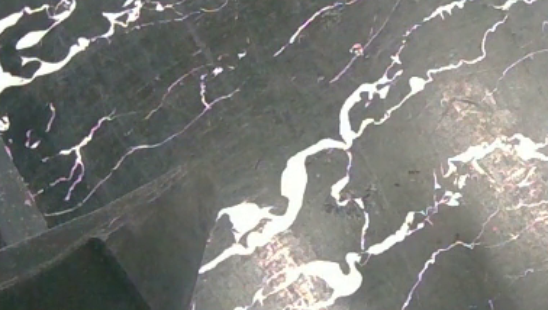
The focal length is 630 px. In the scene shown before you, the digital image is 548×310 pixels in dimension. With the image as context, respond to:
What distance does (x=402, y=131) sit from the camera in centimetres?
27.8

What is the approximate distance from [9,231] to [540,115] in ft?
0.824

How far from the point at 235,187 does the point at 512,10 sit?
0.493 ft

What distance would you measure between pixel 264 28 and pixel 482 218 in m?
0.133

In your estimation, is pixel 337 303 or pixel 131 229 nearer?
pixel 131 229

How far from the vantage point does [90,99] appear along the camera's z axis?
0.318 meters

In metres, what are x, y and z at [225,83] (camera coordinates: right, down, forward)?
(-0.022, -0.034, 0.302)

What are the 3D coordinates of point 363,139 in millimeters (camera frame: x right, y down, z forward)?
(40, -7, 282)

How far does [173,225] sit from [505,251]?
178 mm

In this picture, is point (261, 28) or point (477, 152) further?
point (261, 28)

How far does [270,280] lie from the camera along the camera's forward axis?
286 millimetres

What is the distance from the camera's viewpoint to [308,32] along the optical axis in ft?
0.966

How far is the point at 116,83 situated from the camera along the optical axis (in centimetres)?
31.5

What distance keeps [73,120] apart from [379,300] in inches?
6.53

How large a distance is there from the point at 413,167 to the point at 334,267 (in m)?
0.056

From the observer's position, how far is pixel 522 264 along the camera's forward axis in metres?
0.259

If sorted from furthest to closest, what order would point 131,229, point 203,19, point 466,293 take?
point 203,19 > point 466,293 > point 131,229

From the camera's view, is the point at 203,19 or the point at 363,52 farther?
the point at 203,19

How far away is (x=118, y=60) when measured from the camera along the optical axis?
1.039 feet

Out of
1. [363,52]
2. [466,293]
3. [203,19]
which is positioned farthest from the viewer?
[203,19]

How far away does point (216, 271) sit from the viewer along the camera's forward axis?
0.959 feet

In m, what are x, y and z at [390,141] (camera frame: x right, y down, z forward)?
(0.052, -0.006, 0.279)

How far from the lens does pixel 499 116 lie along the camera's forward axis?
0.267 m
